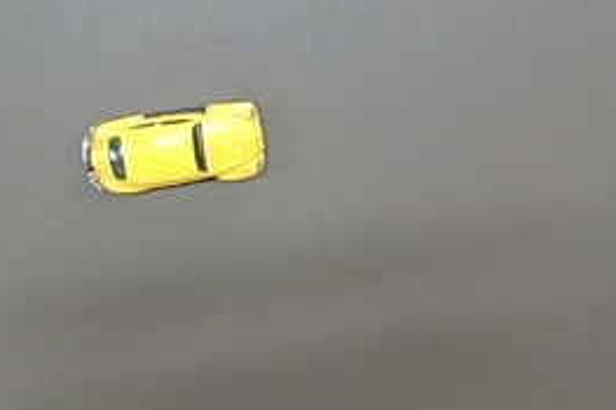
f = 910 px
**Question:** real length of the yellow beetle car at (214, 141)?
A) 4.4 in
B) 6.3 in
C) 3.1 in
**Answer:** A

